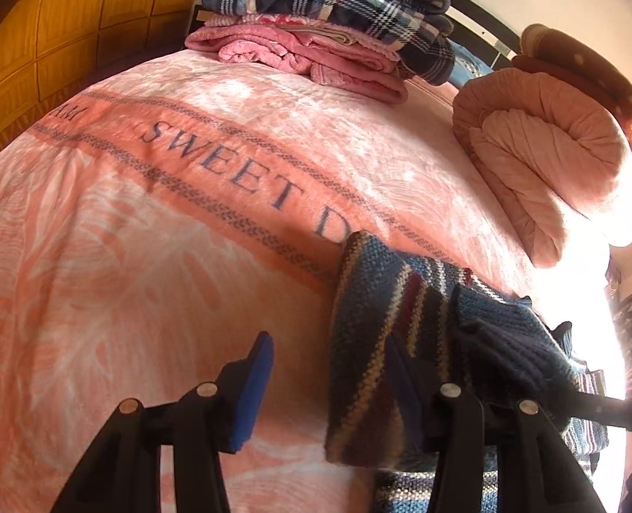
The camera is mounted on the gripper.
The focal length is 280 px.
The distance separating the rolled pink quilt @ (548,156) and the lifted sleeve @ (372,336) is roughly 503mm.
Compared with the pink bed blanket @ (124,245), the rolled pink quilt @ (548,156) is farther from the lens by 192mm.
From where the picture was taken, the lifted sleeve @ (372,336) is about 165mm away.
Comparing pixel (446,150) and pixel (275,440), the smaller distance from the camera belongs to pixel (275,440).
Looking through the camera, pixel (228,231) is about 202mm away.
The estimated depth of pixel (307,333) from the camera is 183mm.
